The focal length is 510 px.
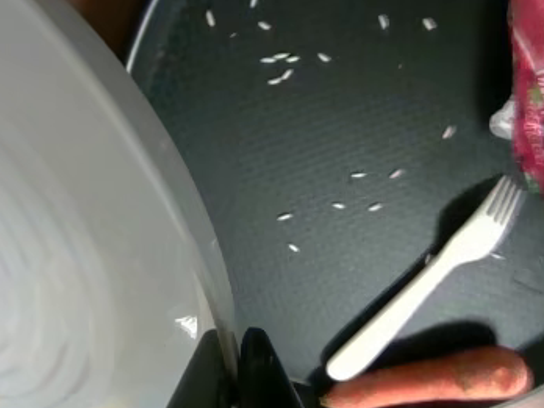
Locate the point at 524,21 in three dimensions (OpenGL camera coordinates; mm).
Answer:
(123, 89, -249)

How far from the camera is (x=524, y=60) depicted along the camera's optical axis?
0.843 feet

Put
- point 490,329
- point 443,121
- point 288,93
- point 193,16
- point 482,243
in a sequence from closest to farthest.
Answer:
point 193,16, point 288,93, point 443,121, point 482,243, point 490,329

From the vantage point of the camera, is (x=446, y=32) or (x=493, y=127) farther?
(x=493, y=127)

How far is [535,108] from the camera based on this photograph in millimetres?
266

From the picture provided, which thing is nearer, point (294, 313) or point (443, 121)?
point (443, 121)

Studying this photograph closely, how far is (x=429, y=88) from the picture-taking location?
264mm

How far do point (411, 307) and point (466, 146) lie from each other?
0.338 ft

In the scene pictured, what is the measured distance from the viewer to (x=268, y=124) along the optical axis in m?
0.255

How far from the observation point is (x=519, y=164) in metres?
0.274

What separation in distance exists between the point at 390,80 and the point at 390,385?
0.196 metres

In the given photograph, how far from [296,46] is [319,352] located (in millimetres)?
189

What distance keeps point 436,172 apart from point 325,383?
0.153 m

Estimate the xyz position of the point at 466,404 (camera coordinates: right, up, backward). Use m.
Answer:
(0.132, -0.136, -0.362)

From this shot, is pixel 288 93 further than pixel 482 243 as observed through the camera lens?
No

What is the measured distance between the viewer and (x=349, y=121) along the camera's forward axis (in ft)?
0.861

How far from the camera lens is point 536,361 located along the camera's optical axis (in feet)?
1.170

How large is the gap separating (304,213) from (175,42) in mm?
113

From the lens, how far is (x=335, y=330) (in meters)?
0.320

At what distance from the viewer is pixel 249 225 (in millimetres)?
277

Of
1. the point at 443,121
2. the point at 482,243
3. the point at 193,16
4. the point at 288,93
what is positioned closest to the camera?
the point at 193,16

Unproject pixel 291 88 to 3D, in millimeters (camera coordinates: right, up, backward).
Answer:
(9, 57, -249)

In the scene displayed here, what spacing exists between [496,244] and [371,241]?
0.265ft
